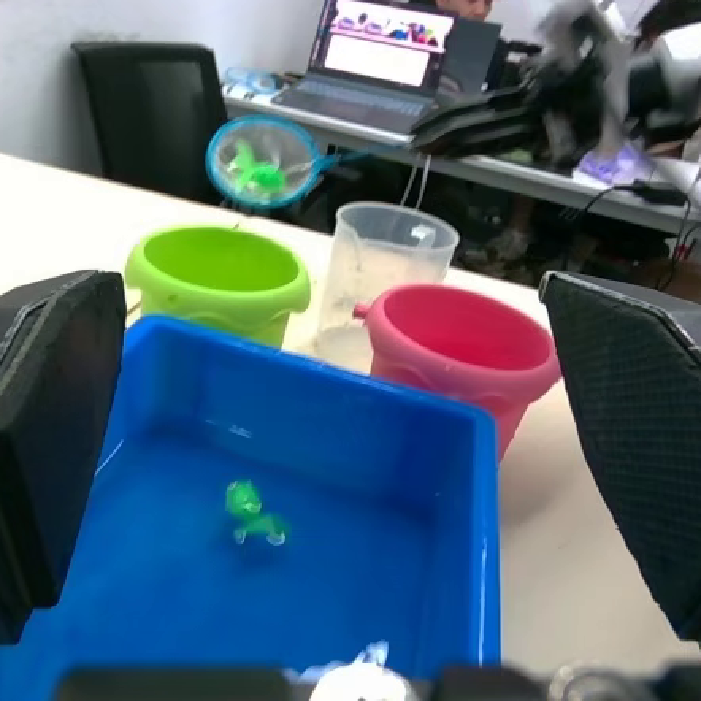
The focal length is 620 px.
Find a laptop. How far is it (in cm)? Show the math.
Position in the image: (375, 67)
Edge pixels: (312, 46), (440, 77)
Size in the image = sqrt((440 - 312)^2 + (77 - 46)^2) = 132 px
True size: about 31.5 cm
Depth = focal length * true size / size in the image = 620 * 31.5 / 132 = 148.0 cm
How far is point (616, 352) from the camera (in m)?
0.078
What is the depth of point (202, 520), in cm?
29.2
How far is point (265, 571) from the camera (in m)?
0.272
